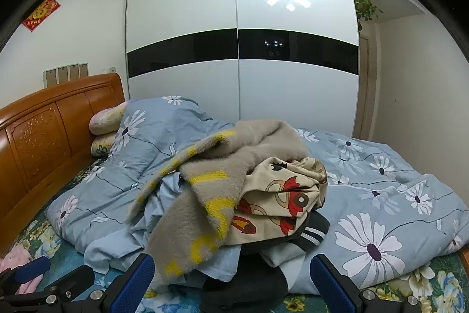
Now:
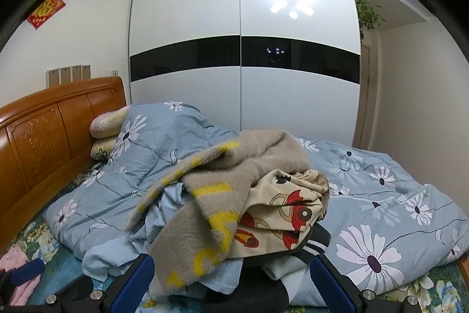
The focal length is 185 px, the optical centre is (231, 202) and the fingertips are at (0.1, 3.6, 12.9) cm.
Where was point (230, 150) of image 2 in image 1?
[225, 139]
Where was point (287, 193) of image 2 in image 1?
[283, 180]
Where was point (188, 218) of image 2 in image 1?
[186, 205]
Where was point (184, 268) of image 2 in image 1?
[182, 255]
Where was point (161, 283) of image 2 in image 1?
[160, 272]
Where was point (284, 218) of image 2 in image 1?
[281, 204]
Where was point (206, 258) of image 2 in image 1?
[203, 245]
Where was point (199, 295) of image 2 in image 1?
[198, 284]
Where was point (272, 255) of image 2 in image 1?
[269, 242]
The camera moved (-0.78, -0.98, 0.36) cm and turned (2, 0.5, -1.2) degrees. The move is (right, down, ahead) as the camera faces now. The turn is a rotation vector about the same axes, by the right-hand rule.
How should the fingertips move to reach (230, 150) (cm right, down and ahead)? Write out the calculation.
Same point in image 1: (225, 139)
Lens distortion: small
Corrected for the turn = (225, 139) rotated by (-2, -0.5, 1.2) degrees = (225, 146)
Disparity in x = 225 - 230 = -5 px, too small to triangulate
Depth by eye: about 26.3 cm
Right of the camera = (x - centre x) * depth / focal length = (230 - 231) * 26.3 / 185 = -0.1 cm
Down from the camera = (y - centre y) * depth / focal length = (150 - 202) * 26.3 / 185 = -7.4 cm
From the fingertips = (right, down, depth) - fingertips = (-0.1, -7.4, 26.3) - (0.1, 3.6, 12.9) = (-0.2, -11.0, 13.4) cm
Between the fingers? no
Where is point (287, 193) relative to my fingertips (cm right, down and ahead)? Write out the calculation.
Same point in image 1: (283, 180)
Lens distortion: small
Corrected for the turn = (283, 180) rotated by (-2, -0.5, 1.2) degrees = (281, 188)
Disparity in x = 281 - 287 = -6 px, too small to triangulate
Depth by eye: about 28.0 cm
Right of the camera: about 8.8 cm
Down from the camera: about -1.3 cm
From the fingertips = (right, down, depth) - fingertips = (8.8, -1.3, 28.0) - (0.1, 3.6, 12.9) = (8.7, -4.9, 15.1) cm
Between the fingers? no
